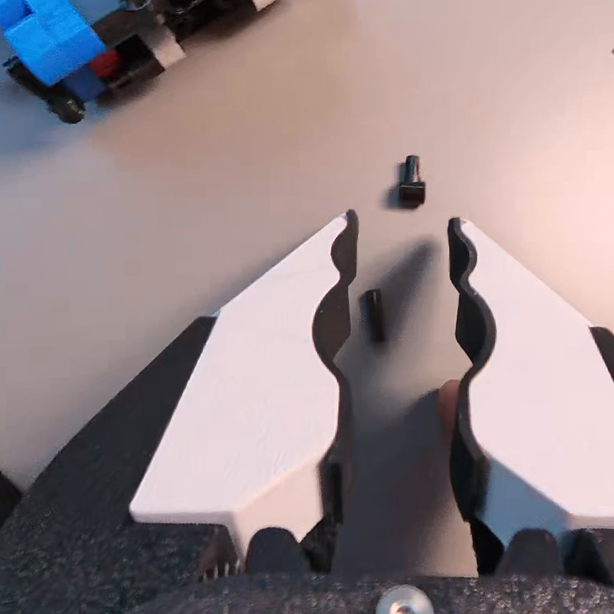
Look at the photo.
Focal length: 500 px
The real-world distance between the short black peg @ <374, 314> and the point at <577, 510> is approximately 0.097 m.
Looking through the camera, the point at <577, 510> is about 0.059 m away.
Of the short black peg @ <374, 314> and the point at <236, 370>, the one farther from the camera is the short black peg @ <374, 314>.
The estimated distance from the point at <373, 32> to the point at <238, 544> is 0.159 m.
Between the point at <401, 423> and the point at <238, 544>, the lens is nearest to the point at <238, 544>.
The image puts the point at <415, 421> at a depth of 0.152 m.
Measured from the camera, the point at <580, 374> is 0.076 m away.
